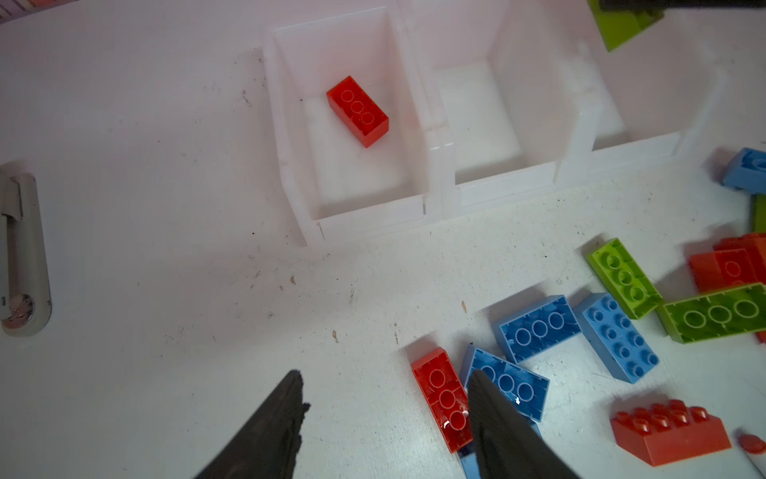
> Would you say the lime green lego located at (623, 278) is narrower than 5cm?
yes
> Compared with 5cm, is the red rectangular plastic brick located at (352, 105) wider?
no
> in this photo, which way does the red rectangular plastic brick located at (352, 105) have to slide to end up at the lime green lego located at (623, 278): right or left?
right
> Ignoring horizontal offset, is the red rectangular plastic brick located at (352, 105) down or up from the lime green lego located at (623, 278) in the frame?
up
